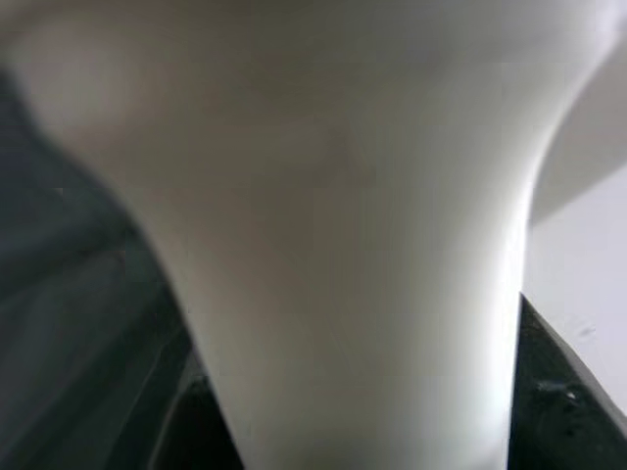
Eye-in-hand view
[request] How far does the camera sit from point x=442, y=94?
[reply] 8.8 cm
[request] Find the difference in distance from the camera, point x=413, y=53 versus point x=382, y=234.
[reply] 2.1 cm
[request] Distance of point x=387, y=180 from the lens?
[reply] 7.8 cm
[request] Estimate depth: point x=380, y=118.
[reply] 8.2 cm
